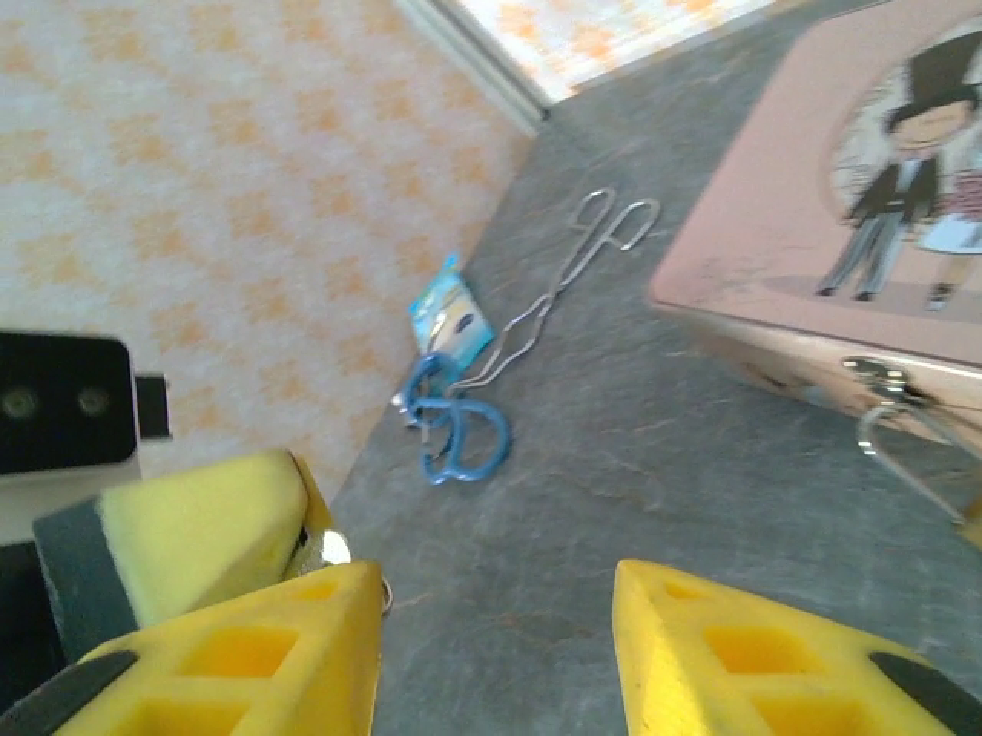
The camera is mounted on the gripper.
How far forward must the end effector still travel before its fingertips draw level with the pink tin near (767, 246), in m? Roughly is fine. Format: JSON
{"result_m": 0.19}
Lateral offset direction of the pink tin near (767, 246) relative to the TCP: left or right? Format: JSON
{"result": "right"}
